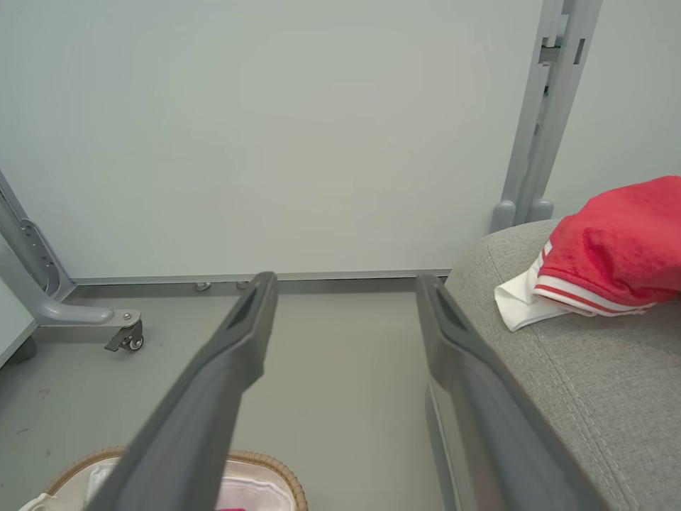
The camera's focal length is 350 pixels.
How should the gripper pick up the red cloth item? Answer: Pinch a fold of the fabric gently and lift it straight up so it doesn't drag.
I'd like to know the distance between the garment @ x=660, y=234 and the surface at x=529, y=345. In cm, please. Answer: roughly 11.6 cm
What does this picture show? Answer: A gripper's two grey fingers reach over a grey floor, with a rope-edged basket holding pale cloth below, a red and white garment on a grey upholstered seat at the right, and white panels behind.
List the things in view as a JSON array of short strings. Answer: ["gripper fingers", "red and white garment", "grey upholstered seat", "basket with pale cloth", "white panels", "metal frame", "caster wheel", "grey floor"]
Which is at less depth: the surface at x=562, y=80 or the surface at x=632, y=257? Answer: the surface at x=632, y=257
